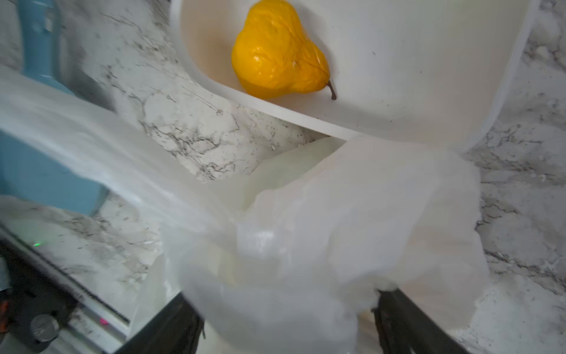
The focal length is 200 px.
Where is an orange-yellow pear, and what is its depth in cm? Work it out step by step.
Pixel: (280, 64)
Endpoints: (239, 79), (306, 35)
Size in pixels = sqrt((306 - 239)**2 + (79 - 35)**2) = 80 px
Actual size ~ 6.4 cm
Depth = focal length * actual size / size in pixels = 200 * 6.4 / 80 = 16.0 cm
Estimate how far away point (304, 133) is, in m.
0.21
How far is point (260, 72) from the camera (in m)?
0.15
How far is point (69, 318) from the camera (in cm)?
23.2
